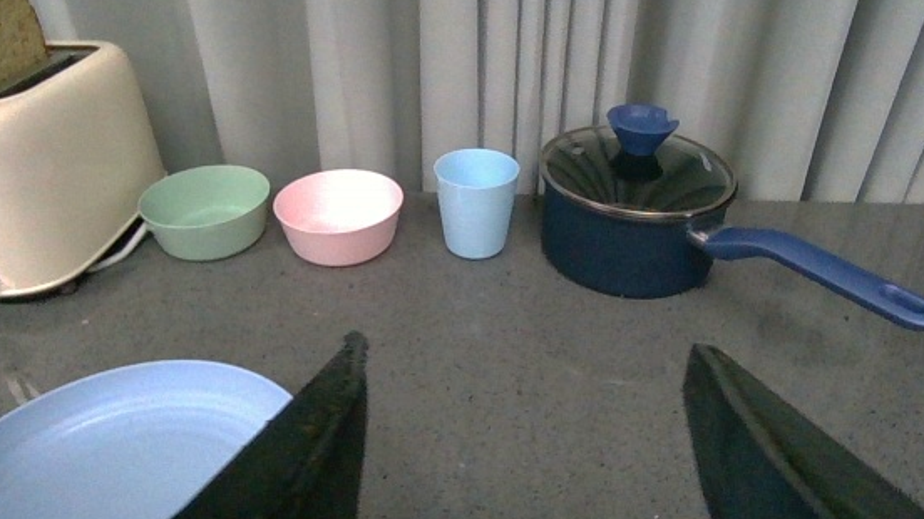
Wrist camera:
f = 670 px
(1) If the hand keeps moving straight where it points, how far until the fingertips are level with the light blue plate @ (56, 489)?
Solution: about 17.0 cm
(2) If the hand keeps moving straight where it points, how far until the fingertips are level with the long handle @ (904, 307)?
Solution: about 24.8 cm
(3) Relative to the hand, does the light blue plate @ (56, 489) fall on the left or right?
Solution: left
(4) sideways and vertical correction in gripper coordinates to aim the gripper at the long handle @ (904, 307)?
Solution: 26.2 cm right, then 18.3 cm down
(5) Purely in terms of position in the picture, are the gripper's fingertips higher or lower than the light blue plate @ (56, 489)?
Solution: higher
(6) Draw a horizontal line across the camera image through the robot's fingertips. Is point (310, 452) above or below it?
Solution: below
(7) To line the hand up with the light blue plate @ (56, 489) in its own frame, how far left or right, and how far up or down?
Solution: 24.1 cm left, then 25.5 cm down
